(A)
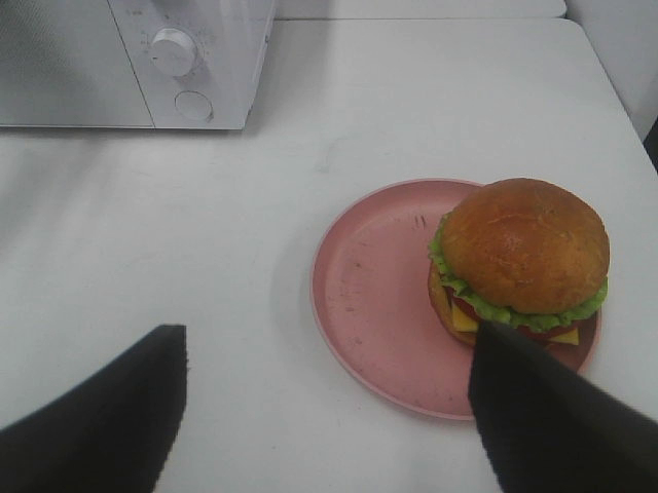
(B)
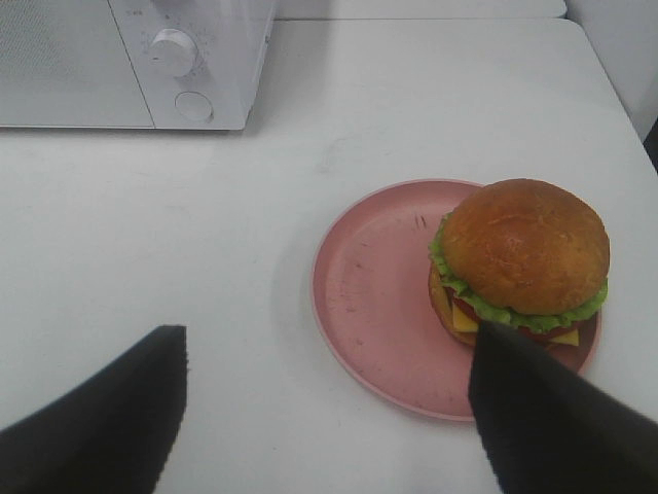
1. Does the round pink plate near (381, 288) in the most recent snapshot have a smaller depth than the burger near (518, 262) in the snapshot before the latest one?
No
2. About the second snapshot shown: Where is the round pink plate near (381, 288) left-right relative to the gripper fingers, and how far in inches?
1.8in to the right
